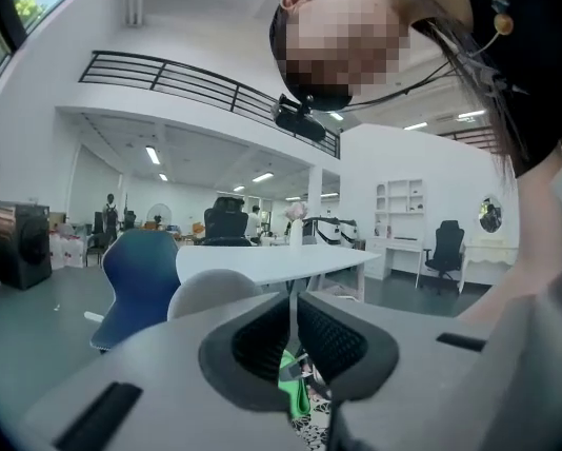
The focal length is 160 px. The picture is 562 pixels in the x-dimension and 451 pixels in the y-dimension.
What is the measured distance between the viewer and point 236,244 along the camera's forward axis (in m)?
1.07

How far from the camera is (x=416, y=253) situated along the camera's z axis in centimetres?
242.5

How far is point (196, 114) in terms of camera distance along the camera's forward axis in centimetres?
203.6

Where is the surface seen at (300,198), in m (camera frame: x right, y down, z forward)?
(0.874, -1.210, 7.027)

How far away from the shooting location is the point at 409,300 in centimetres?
163.4

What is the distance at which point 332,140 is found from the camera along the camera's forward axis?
13.647 ft

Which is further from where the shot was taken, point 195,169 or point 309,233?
point 195,169

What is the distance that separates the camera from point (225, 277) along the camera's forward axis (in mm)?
361

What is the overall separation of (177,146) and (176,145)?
0.04 m

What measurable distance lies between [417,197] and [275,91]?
150.33 inches

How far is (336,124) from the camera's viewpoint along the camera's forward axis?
5.62 meters

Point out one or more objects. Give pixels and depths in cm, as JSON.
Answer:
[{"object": "white table", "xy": [265, 261], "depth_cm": 68.0}]

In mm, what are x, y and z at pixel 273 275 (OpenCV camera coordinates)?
(-27, 165, 513)

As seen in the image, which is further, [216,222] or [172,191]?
[172,191]

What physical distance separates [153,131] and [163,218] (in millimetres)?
2179

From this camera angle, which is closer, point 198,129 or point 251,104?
point 198,129

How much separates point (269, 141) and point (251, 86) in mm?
1408

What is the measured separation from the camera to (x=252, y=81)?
267.5cm
